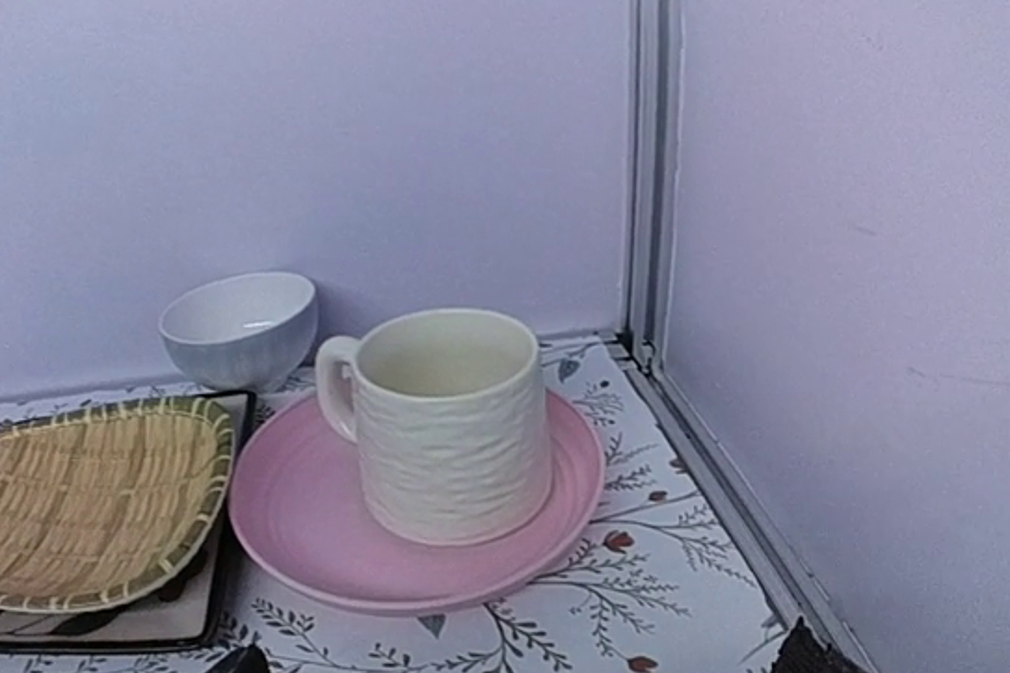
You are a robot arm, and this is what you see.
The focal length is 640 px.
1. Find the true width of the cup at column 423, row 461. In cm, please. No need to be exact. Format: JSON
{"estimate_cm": 9}
